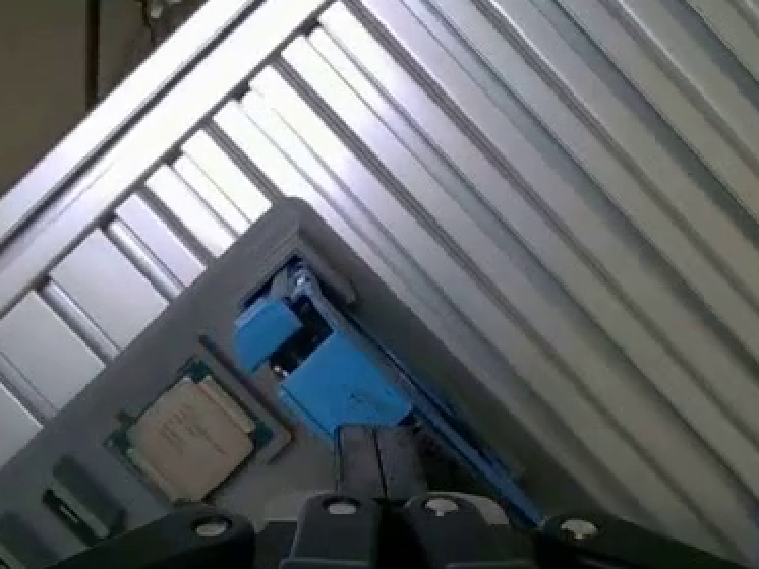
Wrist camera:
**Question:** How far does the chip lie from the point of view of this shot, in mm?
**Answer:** Around 327 mm

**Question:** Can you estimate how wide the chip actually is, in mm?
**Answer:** Around 48 mm

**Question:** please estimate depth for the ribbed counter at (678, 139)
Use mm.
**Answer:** Around 343 mm

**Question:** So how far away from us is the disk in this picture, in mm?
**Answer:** Around 184 mm

